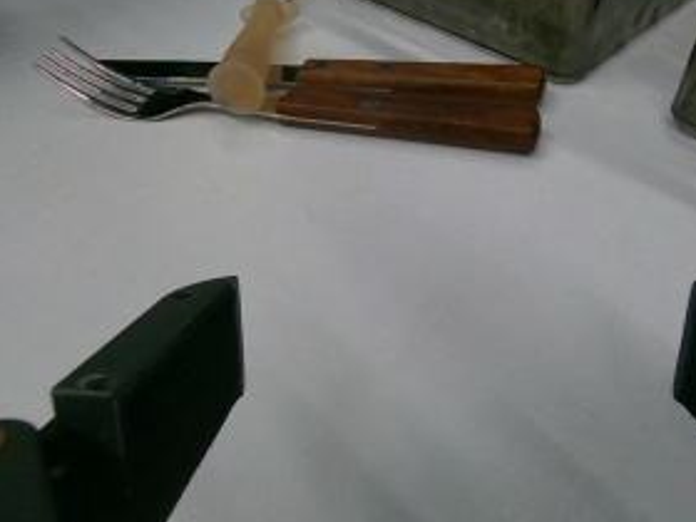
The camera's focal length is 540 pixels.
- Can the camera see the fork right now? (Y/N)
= Y
